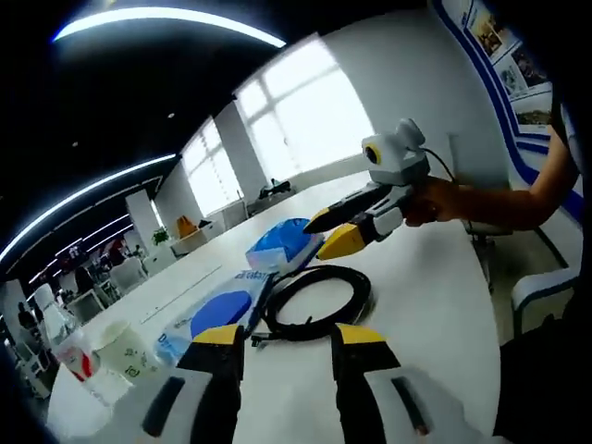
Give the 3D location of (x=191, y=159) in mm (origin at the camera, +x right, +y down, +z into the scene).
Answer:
(-2414, -1787, 3986)

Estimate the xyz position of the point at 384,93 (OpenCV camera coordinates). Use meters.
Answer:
(1.009, -1.530, 1.537)

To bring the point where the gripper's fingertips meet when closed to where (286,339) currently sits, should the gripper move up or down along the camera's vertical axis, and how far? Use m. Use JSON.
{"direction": "down", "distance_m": 0.061}

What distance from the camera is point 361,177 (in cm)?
133.0

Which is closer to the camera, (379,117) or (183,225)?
(379,117)

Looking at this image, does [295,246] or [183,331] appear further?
[295,246]

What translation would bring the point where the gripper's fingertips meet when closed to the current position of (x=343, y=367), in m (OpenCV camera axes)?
(0.024, 0.006, -0.058)

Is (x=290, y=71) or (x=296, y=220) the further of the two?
(x=290, y=71)

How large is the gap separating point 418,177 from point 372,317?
0.557 feet

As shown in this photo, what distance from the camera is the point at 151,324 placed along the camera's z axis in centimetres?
32.1

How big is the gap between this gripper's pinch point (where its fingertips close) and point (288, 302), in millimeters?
143

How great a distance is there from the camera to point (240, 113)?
8.995 ft

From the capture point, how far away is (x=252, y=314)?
0.779 feet

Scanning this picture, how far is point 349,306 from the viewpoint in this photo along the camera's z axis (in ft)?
0.61

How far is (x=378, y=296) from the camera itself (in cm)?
19.8

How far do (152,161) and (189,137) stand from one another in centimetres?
107.0

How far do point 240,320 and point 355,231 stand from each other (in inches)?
7.44

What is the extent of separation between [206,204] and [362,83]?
395.5 cm

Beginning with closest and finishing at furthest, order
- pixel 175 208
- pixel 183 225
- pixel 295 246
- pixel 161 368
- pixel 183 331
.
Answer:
pixel 161 368 → pixel 183 331 → pixel 295 246 → pixel 183 225 → pixel 175 208

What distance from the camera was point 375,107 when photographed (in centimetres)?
168.7

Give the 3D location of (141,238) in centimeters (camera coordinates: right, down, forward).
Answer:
(-392.4, 10.4, 397.1)

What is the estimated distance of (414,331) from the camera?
130 millimetres

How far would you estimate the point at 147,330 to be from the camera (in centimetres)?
29.5

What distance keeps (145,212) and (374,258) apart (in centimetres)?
572.7

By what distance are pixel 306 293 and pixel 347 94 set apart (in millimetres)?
2418

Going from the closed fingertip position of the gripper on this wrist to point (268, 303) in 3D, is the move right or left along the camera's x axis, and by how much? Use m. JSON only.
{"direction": "left", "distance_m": 0.029}

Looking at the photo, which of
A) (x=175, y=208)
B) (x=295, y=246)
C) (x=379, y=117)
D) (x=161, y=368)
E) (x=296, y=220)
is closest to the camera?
(x=161, y=368)
